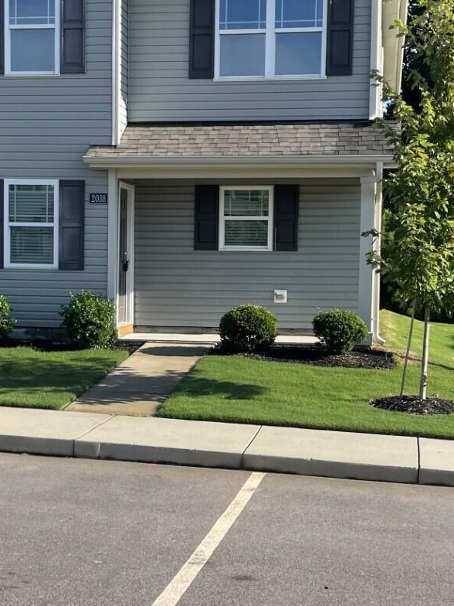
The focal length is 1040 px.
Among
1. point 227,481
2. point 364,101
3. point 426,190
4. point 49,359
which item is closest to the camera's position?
point 227,481

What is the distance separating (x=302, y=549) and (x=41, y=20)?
43.4ft

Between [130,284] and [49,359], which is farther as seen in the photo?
[130,284]

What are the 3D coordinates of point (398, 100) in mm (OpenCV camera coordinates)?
(2085, -2450, 12816)

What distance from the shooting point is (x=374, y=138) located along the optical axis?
17.5m

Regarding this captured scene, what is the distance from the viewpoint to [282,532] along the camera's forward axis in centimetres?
760

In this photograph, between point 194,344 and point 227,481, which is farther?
point 194,344

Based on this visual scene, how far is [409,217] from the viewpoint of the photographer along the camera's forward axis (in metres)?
12.5

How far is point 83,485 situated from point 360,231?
1034cm

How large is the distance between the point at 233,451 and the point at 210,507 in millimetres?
1923

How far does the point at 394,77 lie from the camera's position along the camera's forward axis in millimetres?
22865

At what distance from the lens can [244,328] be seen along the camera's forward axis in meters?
15.9

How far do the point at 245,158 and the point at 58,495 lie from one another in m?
9.68

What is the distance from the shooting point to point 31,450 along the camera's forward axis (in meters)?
10.6

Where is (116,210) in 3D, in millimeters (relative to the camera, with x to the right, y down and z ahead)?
(-1900, -1571, 17812)

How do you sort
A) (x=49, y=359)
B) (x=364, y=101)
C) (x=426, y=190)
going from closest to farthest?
(x=426, y=190) < (x=49, y=359) < (x=364, y=101)

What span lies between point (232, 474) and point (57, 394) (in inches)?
154

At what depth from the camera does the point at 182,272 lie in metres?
19.0

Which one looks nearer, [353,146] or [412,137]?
[412,137]

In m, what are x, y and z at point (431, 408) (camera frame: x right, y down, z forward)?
(2.51, 1.30, 12.77)

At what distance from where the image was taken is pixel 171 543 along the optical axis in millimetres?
7126

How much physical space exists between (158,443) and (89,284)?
7647mm

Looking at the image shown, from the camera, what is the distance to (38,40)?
18.0m
